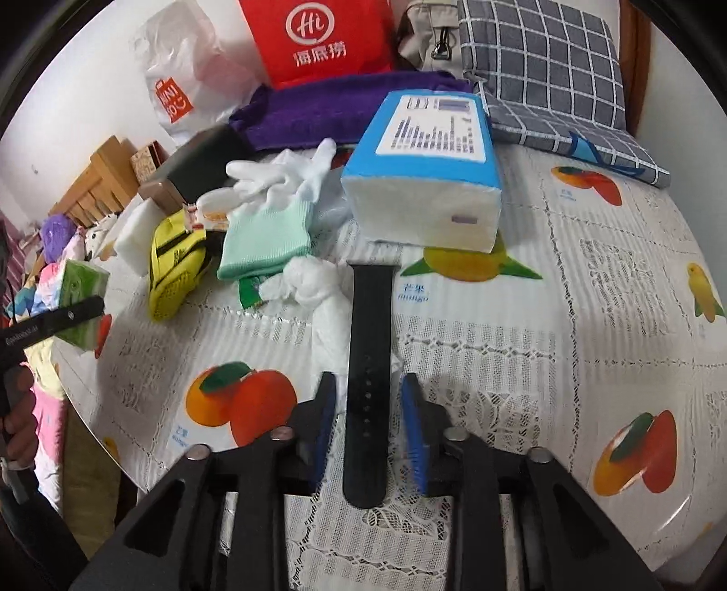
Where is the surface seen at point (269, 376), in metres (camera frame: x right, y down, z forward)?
(-0.057, 0.038, 0.150)

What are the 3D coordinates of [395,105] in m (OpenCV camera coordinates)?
(0.021, -0.168, 0.185)

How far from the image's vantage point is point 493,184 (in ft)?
0.405

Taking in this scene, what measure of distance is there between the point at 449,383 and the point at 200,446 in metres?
0.112

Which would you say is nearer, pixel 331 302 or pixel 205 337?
pixel 331 302

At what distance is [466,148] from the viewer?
0.138m

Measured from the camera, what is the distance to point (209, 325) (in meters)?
0.177

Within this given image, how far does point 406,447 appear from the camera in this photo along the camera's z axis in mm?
121

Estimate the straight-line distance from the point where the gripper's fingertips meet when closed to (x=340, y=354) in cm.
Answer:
2.1

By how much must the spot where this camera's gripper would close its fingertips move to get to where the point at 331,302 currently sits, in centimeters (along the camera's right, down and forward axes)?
(-2.1, -4.0, 1.5)

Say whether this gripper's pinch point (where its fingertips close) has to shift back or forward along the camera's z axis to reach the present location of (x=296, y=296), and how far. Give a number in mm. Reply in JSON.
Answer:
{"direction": "forward", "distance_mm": 32}

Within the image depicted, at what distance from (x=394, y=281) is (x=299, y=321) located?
6.2 cm

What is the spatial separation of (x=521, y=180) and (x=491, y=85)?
0.667 feet

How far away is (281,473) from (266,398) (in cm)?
8.6

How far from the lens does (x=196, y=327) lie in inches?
7.03

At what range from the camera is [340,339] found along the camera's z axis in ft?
0.438

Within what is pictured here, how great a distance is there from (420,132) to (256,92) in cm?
45.6

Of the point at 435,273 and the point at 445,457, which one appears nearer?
the point at 445,457

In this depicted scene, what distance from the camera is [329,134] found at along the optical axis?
0.261 m

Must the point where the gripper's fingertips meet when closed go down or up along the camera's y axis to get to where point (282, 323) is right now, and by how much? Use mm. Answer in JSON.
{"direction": "up", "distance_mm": 28}

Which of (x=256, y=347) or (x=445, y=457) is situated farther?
(x=256, y=347)

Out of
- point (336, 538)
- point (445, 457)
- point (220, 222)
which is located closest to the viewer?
point (445, 457)

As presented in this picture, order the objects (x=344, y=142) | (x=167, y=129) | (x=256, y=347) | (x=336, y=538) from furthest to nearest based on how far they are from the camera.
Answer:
1. (x=167, y=129)
2. (x=344, y=142)
3. (x=256, y=347)
4. (x=336, y=538)

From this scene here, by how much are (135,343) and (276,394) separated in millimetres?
163

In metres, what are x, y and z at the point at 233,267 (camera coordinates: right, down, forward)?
(-0.092, -0.029, 0.174)

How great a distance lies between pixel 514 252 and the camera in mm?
164

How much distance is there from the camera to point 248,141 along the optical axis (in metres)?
0.281
